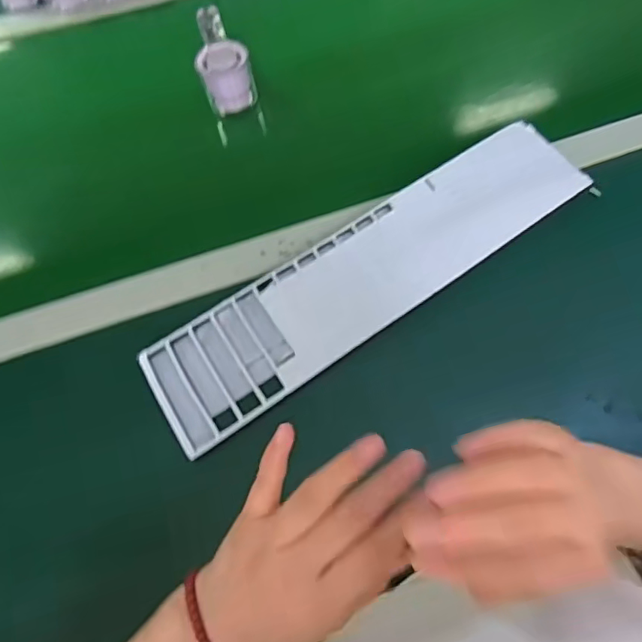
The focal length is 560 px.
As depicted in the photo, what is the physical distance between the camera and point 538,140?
57.4 cm

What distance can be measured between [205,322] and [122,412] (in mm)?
207

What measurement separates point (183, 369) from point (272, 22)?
531 millimetres

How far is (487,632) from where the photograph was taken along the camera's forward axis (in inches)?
12.15

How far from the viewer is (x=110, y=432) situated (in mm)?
652

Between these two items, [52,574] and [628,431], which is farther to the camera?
[52,574]

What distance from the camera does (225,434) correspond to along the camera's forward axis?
1.622 feet

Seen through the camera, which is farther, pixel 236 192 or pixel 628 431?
pixel 236 192

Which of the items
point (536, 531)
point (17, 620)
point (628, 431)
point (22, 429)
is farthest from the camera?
point (22, 429)

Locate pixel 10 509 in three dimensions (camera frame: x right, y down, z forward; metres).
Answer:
(-0.283, 0.170, 0.545)

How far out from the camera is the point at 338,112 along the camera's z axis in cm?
84.9

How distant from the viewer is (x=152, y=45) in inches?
31.54

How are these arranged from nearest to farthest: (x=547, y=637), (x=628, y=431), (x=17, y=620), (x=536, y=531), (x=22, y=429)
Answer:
(x=536, y=531) < (x=547, y=637) < (x=628, y=431) < (x=17, y=620) < (x=22, y=429)

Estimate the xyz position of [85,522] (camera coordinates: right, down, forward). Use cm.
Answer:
(-23.8, 20.4, 60.5)

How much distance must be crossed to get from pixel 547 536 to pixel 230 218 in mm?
651

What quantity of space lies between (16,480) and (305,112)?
597 millimetres

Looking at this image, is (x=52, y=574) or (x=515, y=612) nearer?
(x=515, y=612)

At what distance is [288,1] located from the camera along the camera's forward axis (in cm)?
77.0

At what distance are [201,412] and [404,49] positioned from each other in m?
0.679

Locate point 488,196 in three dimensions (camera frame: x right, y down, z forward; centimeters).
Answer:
(17.2, -12.8, 55.4)

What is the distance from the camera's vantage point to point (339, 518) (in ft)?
1.005

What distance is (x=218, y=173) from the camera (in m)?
0.791

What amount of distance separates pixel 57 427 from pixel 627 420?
55.2 cm
